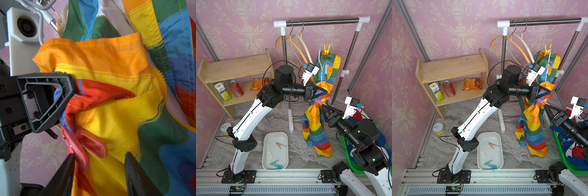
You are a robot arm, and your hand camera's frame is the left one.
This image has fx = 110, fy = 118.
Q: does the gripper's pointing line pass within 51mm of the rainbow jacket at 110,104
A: yes
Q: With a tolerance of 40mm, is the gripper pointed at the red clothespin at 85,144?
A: yes
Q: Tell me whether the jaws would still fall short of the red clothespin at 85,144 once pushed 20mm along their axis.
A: no
